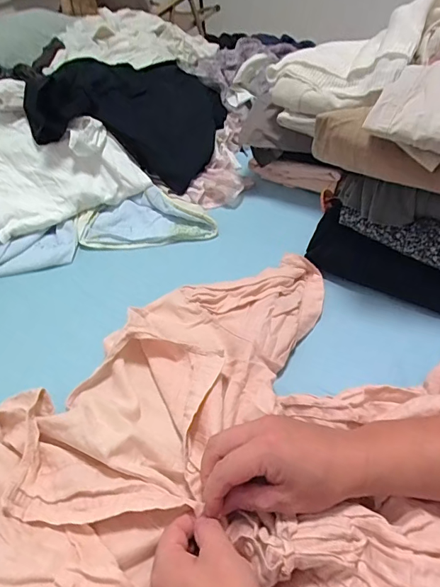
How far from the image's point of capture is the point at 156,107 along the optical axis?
32.57 inches

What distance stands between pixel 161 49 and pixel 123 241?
2.179ft

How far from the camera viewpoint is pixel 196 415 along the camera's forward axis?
425 mm

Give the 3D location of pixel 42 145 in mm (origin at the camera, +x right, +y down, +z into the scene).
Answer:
(-298, -248, 738)

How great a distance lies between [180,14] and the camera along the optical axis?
2.185 metres

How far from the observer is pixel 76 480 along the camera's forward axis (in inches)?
15.96

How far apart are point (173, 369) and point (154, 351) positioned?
0.116ft

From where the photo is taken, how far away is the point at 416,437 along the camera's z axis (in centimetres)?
34.6

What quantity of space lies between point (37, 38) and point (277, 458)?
4.389 ft

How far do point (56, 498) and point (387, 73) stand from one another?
0.605m

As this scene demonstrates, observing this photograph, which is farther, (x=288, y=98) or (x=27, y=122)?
(x=27, y=122)

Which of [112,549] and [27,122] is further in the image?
[27,122]

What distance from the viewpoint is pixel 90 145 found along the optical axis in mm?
710

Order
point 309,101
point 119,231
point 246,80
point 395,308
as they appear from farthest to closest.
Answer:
point 246,80
point 119,231
point 309,101
point 395,308

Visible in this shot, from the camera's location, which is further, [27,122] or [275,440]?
[27,122]

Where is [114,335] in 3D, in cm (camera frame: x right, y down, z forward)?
(-12.5, 5.0, 52.1)

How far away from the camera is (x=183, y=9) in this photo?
2.140 meters

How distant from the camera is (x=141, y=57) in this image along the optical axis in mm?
1052

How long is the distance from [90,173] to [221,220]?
0.233 meters

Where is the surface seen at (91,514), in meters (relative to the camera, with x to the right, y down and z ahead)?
(-0.113, 0.195, 0.386)

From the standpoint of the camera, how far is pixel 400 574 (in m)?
0.309

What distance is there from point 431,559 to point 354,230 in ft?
1.221

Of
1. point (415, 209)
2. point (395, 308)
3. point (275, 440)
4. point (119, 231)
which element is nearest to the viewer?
point (275, 440)
